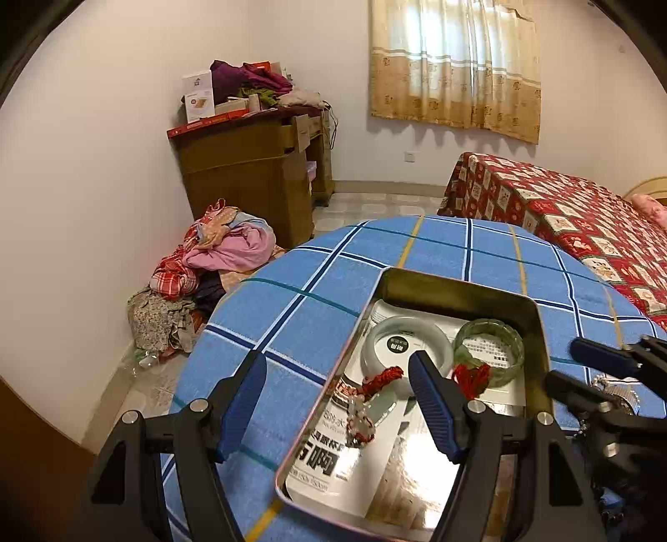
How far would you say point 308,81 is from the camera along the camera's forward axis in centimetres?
157.1

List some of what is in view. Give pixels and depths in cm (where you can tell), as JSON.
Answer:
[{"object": "gold rectangular metal tin", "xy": [459, 292], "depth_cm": 21.1}, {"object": "sheer yellow patterned curtain", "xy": [457, 67]}]

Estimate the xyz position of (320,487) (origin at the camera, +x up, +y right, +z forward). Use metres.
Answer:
(-0.122, -0.010, 0.121)

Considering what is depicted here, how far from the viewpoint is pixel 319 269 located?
287 mm

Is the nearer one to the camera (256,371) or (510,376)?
(256,371)

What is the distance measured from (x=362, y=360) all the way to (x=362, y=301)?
69 mm

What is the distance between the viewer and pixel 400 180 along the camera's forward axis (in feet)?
6.82

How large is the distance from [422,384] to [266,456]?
0.11 m

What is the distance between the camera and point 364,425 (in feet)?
0.49

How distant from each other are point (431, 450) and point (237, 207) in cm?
125.5

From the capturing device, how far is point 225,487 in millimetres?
115

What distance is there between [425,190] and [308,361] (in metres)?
2.24

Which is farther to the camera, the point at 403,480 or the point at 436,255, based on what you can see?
the point at 436,255

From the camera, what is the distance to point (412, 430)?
152mm

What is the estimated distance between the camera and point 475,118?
4.874 feet

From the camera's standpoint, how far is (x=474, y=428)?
6.3 centimetres

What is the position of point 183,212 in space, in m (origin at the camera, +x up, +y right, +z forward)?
(0.391, -0.794, 1.118)

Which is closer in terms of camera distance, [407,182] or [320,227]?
[320,227]
